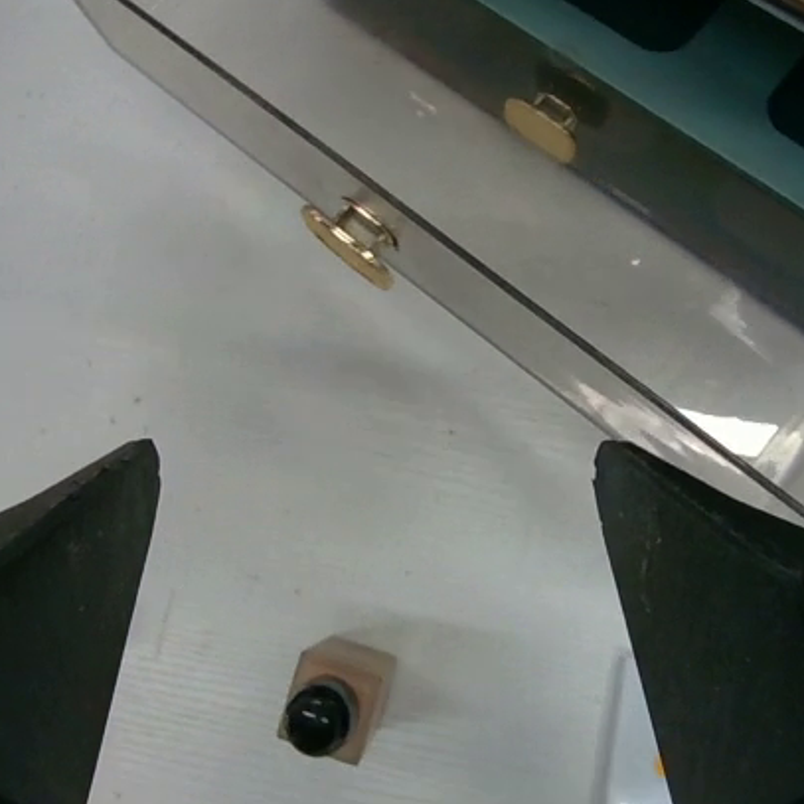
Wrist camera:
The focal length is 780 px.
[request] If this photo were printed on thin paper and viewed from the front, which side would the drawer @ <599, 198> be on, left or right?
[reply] right
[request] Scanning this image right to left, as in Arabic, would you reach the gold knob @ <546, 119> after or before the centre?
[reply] before
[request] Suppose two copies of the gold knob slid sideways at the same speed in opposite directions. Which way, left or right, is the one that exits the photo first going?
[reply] right
